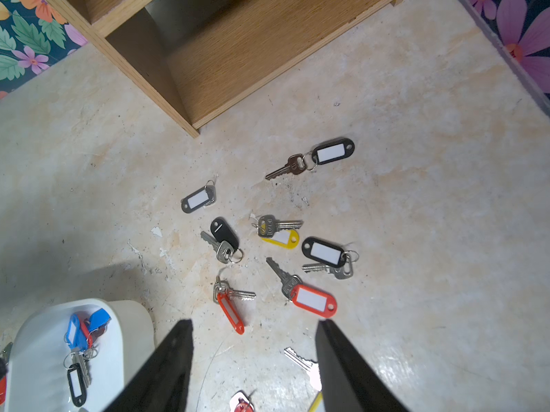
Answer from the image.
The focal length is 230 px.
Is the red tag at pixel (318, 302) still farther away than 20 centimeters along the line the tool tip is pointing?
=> no
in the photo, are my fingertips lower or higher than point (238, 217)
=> lower
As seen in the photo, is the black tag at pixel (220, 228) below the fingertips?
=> no
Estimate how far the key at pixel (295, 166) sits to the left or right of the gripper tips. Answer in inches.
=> right: 2 inches
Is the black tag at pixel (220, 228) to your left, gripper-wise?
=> yes
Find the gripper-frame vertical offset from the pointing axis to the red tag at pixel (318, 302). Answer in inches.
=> down: 4 inches
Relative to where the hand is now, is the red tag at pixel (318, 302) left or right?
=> right
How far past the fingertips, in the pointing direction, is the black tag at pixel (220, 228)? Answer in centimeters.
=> 19 centimeters
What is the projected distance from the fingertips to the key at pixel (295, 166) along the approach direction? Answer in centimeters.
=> 21 centimeters
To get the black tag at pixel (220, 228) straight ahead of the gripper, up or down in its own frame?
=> down
